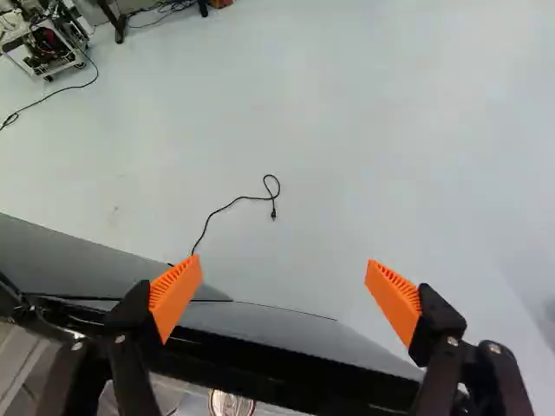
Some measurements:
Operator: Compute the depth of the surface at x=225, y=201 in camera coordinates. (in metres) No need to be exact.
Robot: 1.20 m
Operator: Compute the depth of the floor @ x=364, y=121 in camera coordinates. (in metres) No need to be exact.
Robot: 1.32 m
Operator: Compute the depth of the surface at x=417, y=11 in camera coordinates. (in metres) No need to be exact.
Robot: 1.73 m
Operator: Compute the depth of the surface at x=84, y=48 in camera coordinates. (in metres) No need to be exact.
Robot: 1.93 m
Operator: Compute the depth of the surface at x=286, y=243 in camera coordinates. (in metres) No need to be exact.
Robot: 1.08 m
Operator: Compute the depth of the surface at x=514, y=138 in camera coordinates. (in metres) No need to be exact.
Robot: 1.19 m
